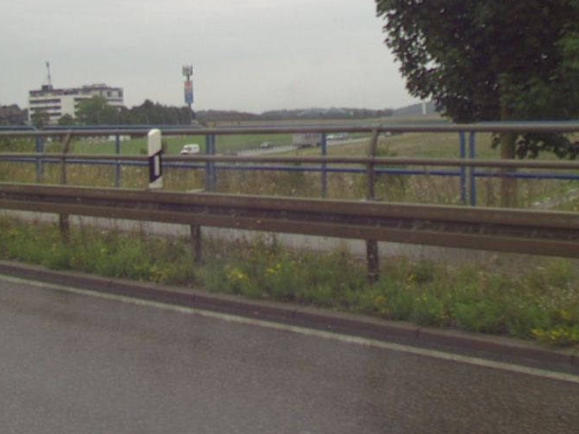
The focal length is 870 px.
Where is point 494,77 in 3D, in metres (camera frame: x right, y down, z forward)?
(2.98, -1.98, 12.80)

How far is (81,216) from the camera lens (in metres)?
8.80

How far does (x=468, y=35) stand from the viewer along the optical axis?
1368 cm

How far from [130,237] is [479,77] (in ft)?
19.2

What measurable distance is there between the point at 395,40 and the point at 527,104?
2.70m

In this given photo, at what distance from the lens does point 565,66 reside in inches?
468

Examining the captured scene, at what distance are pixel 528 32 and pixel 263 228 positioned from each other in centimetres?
604

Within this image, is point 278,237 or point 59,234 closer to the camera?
point 278,237

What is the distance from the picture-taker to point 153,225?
9145 millimetres

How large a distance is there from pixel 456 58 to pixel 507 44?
49.9 inches

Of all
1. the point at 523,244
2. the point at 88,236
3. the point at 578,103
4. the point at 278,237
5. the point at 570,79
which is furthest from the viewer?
the point at 578,103

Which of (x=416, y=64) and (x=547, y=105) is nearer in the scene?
(x=547, y=105)

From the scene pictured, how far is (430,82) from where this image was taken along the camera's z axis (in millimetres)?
12269

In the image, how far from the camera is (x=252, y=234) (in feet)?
26.2

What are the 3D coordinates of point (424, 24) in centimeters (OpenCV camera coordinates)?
(190, -264, 1224)

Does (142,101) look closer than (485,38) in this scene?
Yes

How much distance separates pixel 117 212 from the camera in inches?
335

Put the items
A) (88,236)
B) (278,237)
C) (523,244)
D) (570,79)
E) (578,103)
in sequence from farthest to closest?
1. (578,103)
2. (570,79)
3. (88,236)
4. (278,237)
5. (523,244)

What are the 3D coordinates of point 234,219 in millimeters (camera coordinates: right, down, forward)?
(-475, 18, 7517)

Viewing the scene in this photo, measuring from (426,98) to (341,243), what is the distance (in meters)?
6.19

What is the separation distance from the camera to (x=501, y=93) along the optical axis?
12791mm

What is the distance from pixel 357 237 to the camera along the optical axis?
6880 mm

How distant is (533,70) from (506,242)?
6742 mm
